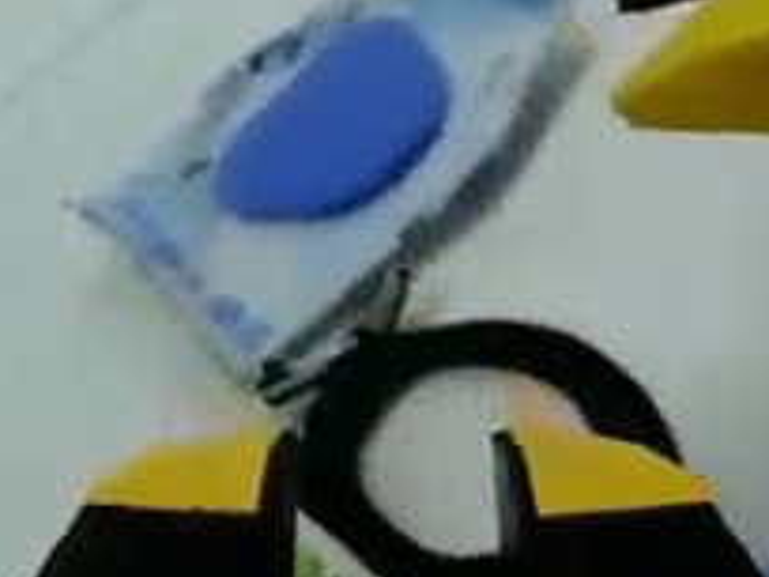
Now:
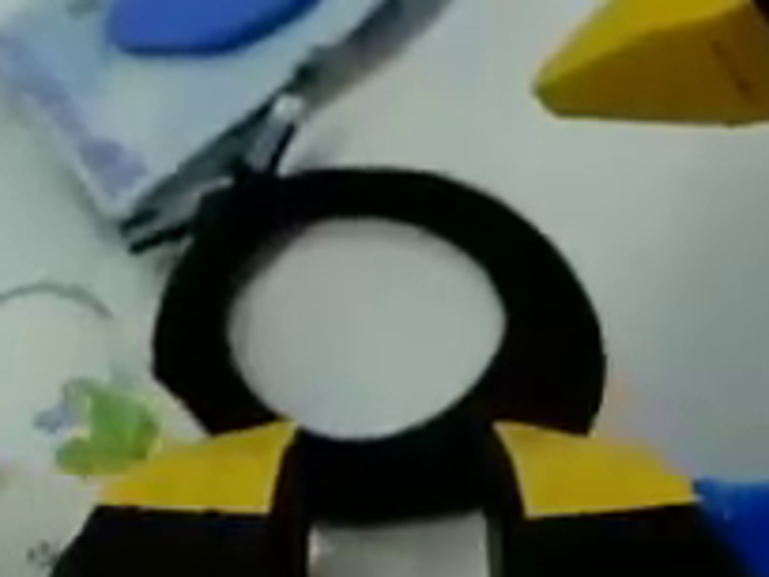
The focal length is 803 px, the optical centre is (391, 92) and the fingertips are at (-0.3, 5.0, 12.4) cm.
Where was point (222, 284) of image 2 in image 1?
[352, 434]
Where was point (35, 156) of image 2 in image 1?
[166, 321]
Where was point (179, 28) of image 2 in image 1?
[286, 192]
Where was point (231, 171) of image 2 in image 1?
[355, 334]
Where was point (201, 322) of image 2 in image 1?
[335, 467]
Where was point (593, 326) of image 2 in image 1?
[670, 443]
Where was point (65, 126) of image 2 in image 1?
[189, 286]
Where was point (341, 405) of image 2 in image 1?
[457, 529]
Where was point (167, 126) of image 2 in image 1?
[287, 288]
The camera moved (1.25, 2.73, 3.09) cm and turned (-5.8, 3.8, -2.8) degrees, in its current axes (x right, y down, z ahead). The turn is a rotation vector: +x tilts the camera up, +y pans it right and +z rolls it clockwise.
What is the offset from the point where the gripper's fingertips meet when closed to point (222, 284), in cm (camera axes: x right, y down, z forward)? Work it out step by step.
Same point in image 1: (352, 434)
Lens distortion: noticeable, but triangulation still works here
With the camera's turn undone = (352, 434) rotated by (5.8, -3.8, 2.8) degrees = (287, 340)
Shift in x = 287 - 222 = 65 px
Pixels from centre = 287 - 391 = -104 px
Depth = (focal length * move right - pixels from centre * move ahead) / shift = (803 * 1.25 - (-104) * 3.09) / 65 = (1003.75 - (-321.36)) / 65 = 1325.11 / 65 = 20.4 cm
Right of the camera ~ -4.4 cm
Down from the camera ~ 5.0 cm
From the fingertips = (right, down, depth) - fingertips = (-4.4, 5.0, 20.4) - (-0.3, 5.0, 12.4) = (-4.1, 0.0, 8.0) cm
If I closed now, would that point be between the fingertips? no
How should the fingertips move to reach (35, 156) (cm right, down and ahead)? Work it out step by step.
Same point in image 1: (166, 321)
Lens distortion: too large to triangulate
Estimated depth ~ 24.9 cm
Right of the camera ~ -11.9 cm
Down from the camera ~ 2.2 cm
From the fingertips = (right, down, depth) - fingertips = (-11.9, 2.2, 24.9) - (-0.3, 5.0, 12.4) = (-11.6, -2.8, 12.5) cm
If I closed now, would that point be between the fingertips? no
